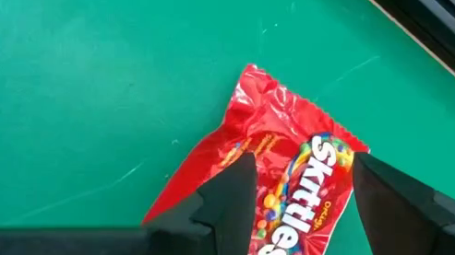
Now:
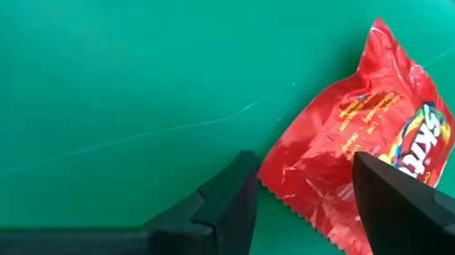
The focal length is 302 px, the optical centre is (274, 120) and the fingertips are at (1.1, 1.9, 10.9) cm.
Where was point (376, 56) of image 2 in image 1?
[248, 102]
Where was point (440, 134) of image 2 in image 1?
[338, 162]
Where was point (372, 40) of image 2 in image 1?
[243, 86]
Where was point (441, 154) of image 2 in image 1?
[343, 180]
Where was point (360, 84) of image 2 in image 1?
[234, 132]
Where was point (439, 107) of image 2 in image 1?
[337, 133]
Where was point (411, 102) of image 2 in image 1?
[294, 139]
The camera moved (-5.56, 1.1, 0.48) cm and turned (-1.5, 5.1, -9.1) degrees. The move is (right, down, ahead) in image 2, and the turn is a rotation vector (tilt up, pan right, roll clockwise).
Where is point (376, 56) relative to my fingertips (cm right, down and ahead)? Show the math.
Same point in image 1: (248, 102)
Lens distortion: small
Corrected for the turn = (248, 102) rotated by (1.5, -5.1, 9.1) degrees = (225, 88)
Shift in x = 225 - 376 = -151 px
Pixels from centre = 225 - 274 = -49 px
Depth = (focal length * move right - pixels from centre * move ahead) / shift = (302 * (-5.56) - (-49) * 0.48) / (-151) = (-1679.12 - (-23.52)) / (-151) = -1655.6 / (-151) = 11.0 cm
Right of the camera = (x - centre x) * depth / focal length = (376 - 274) * 11.0 / 302 = 3.7 cm
Down from the camera = (y - centre y) * depth / focal length = (56 - 120) * 11.0 / 302 = -2.3 cm
From the fingertips = (right, down, depth) - fingertips = (3.7, -2.3, 11.0) - (1.1, 1.9, 10.9) = (2.6, -4.2, 0.1) cm
Is that point where the fingertips would close? no
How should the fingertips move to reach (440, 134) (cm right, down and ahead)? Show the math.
Same point in image 1: (338, 162)
Lens distortion: small
Corrected for the turn = (338, 162) rotated by (1.5, -5.1, 9.1) degrees = (304, 161)
Shift in x = 304 - 440 = -136 px
Pixels from centre = 304 - 274 = 30 px
Depth = (focal length * move right - pixels from centre * move ahead) / shift = (302 * (-5.56) - 30 * 0.48) / (-136) = (-1679.12 - 14.4) / (-136) = -1693.52 / (-136) = 12.5 cm
Right of the camera = (x - centre x) * depth / focal length = (440 - 274) * 12.5 / 302 = 6.9 cm
Down from the camera = (y - centre y) * depth / focal length = (134 - 120) * 12.5 / 302 = 0.6 cm
From the fingertips = (right, down, depth) - fingertips = (6.9, 0.6, 12.5) - (1.1, 1.9, 10.9) = (5.8, -1.3, 1.6) cm
Is that point where the fingertips would close? no
